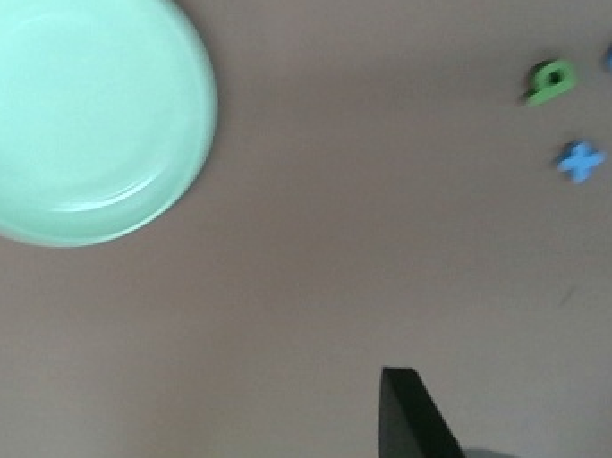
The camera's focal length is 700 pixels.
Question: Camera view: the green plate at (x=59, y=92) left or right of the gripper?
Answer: left

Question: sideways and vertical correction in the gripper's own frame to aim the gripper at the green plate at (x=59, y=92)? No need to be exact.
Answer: left 10 cm / up 7 cm

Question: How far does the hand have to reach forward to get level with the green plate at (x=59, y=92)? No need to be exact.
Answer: approximately 32 cm

